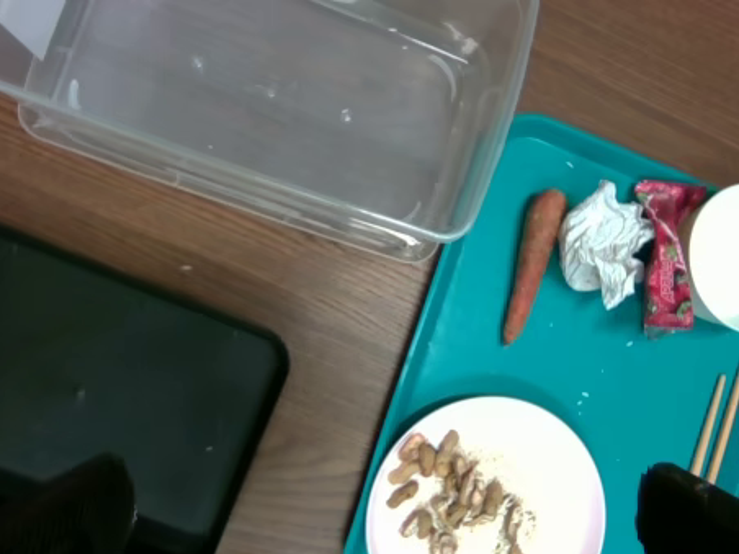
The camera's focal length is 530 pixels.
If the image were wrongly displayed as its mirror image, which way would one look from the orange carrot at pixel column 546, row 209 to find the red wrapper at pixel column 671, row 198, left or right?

Left

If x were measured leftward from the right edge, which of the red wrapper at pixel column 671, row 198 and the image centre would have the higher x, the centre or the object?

The centre

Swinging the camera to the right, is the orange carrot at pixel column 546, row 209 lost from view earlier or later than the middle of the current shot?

Later

